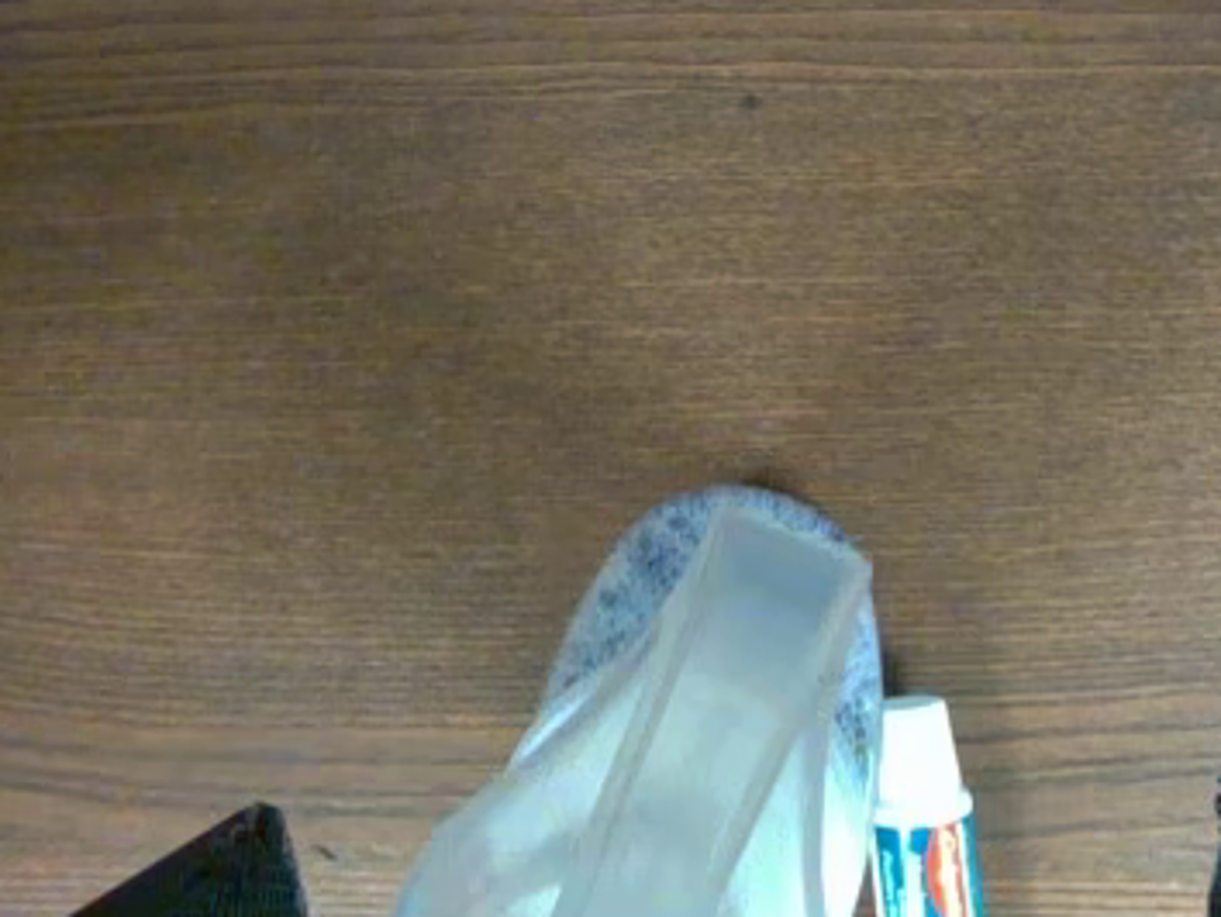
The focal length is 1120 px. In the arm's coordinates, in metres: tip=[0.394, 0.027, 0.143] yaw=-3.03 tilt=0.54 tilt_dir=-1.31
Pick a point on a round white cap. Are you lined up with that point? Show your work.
Round white cap: pixel (919, 770)
Spot straight below the gripper: (753, 863)
Error right in the picture ≈ 0.020 m
Error up in the picture ≈ -0.016 m (measured parallel to the ground, though from here the point appears above the landing spot)
Picture right, in the arm's axes = (cos(yaw), sin(yaw)) = (cos(-3.03), sin(-3.03)) = (-0.994, -0.111)
Picture up, in the arm's axes = (-sin(yaw), cos(yaw)) = (0.111, -0.994)
Move = error right × picture right + error up × picture up = 0.020 × (-0.994, -0.111) + (-0.016) × (0.111, -0.994) = (-0.022, 0.014) m
Target = tip + move = (0.394, 0.027) + (-0.022, 0.014) = (0.372, 0.041) m
Distance to move = √((-0.022)² + 0.014²) = 0.026 m
Lined up (within 0.02 m)? 0.026 ≥ 0.02, so no
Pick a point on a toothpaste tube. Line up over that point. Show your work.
Toothpaste tube: pixel (926, 884)
Spot straight below the gripper: (753, 863)
Error right in the picture ≈ 0.022 m
Error up in the picture ≈ -0.039 m
Picture right, in the arm's axes = (cos(yaw), sin(yaw)) = (cos(-3.03), sin(-3.03)) = (-0.994, -0.111)
Picture up, in the arm's axes = (-sin(yaw), cos(yaw)) = (0.111, -0.994)
Move = error right × picture right + error up × picture up = 0.022 × (-0.994, -0.111) + (-0.039) × (0.111, -0.994) = (-0.026, 0.036) m
Target = tip + move = (0.394, 0.027) + (-0.026, 0.036) = (0.368, 0.063) m
Distance to move = √((-0.026)² + 0.036²) = 0.044 m
Lined up before moving (within 0.02 m)? 0.044 ≥ 0.02, so no
